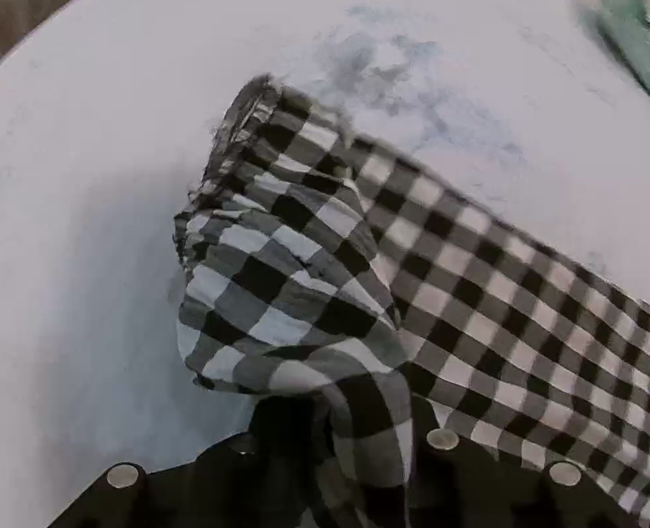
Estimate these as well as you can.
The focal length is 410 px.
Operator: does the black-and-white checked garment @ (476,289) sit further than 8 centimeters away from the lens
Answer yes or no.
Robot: Yes
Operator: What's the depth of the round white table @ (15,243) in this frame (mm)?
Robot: 147 millimeters
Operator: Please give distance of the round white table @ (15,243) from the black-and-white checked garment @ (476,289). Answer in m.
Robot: 0.211 meters
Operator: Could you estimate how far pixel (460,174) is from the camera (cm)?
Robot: 20.7 centimeters
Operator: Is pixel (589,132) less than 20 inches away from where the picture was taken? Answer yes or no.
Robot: Yes
